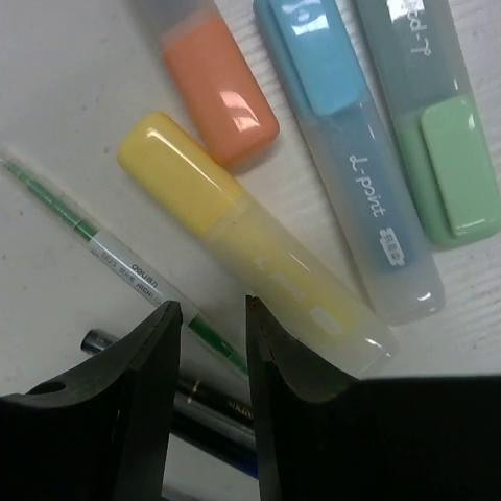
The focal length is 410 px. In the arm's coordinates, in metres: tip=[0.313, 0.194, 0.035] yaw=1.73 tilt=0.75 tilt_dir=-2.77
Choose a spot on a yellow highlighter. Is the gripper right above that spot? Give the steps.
Yellow highlighter: at (305, 296)
Going straight down, the gripper lands at: (218, 300)
Offset right in the image ≈ 0.032 m
Offset up in the image ≈ 0.006 m
Image right, in the arm's axes = (cos(yaw), sin(yaw)) = (cos(1.73), sin(1.73)) = (-0.159, 0.987)
Image up, in the arm's axes = (-sin(yaw), cos(yaw)) = (-0.987, -0.159)
Move = offset right * image right + offset up * image up = 0.032 * (-0.159, 0.987) + 0.006 * (-0.987, -0.159) = (-0.011, 0.031) m
New position = tip + move = (0.313, 0.194) + (-0.011, 0.031) = (0.302, 0.225) m
Length of the move = sqrt((-0.011)^2 + 0.031^2) = 0.033 m
Lined up (within 0.02 m)? 0.033 >= 0.02, so no
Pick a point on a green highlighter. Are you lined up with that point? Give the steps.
Green highlighter: at (411, 36)
Going straight down, the gripper lands at: (218, 300)
Offset right in the image ≈ 0.061 m
Offset up in the image ≈ 0.085 m
Image right, in the arm's axes = (cos(yaw), sin(yaw)) = (cos(1.73), sin(1.73)) = (-0.159, 0.987)
Image up, in the arm's axes = (-sin(yaw), cos(yaw)) = (-0.987, -0.159)
Move = offset right * image right + offset up * image up = 0.061 * (-0.159, 0.987) + 0.085 * (-0.987, -0.159) = (-0.094, 0.047) m
New position = tip + move = (0.313, 0.194) + (-0.094, 0.047) = (0.219, 0.241) m
Length of the move = sqrt((-0.094)^2 + 0.047^2) = 0.105 m
Lined up (within 0.02 m)? 0.105 >= 0.02, so no
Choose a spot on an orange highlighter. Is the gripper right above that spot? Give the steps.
Orange highlighter: at (215, 80)
Going straight down, the gripper lands at: (218, 300)
Offset right in the image ≈ 0.004 m
Offset up in the image ≈ 0.074 m
Image right, in the arm's axes = (cos(yaw), sin(yaw)) = (cos(1.73), sin(1.73)) = (-0.159, 0.987)
Image up, in the arm's axes = (-sin(yaw), cos(yaw)) = (-0.987, -0.159)
Move = offset right * image right + offset up * image up = 0.004 * (-0.159, 0.987) + 0.074 * (-0.987, -0.159) = (-0.074, -0.008) m
New position = tip + move = (0.313, 0.194) + (-0.074, -0.008) = (0.239, 0.186) m
Length of the move = sqrt((-0.074)^2 + (-0.008)^2) = 0.074 m
Lined up (within 0.02 m)? 0.074 >= 0.02, so no
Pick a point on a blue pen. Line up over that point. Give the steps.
Blue pen: at (305, 36)
Going straight down, the gripper lands at: (218, 300)
Offset right in the image ≈ 0.031 m
Offset up in the image ≈ 0.086 m
Image right, in the arm's axes = (cos(yaw), sin(yaw)) = (cos(1.73), sin(1.73)) = (-0.159, 0.987)
Image up, in the arm's axes = (-sin(yaw), cos(yaw)) = (-0.987, -0.159)
Move = offset right * image right + offset up * image up = 0.031 * (-0.159, 0.987) + 0.086 * (-0.987, -0.159) = (-0.090, 0.017) m
New position = tip + move = (0.313, 0.194) + (-0.090, 0.017) = (0.223, 0.211) m
Length of the move = sqrt((-0.090)^2 + 0.017^2) = 0.092 m
Lined up already (within 0.02 m)? 0.092 >= 0.02, so no
